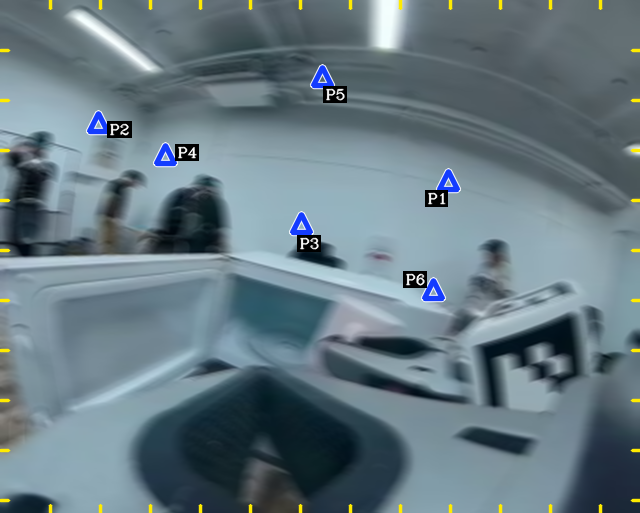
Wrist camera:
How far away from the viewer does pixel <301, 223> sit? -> 2.90 metres
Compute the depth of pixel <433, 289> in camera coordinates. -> 2.75 metres
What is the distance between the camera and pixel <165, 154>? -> 3.06 metres
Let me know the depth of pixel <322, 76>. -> 2.50 metres
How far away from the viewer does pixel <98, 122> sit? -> 2.11 metres
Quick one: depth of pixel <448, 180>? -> 2.74 metres
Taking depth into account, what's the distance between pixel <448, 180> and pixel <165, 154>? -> 4.33 metres
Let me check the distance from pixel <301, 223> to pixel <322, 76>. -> 1.96 metres
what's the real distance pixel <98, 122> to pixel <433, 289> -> 5.47 metres
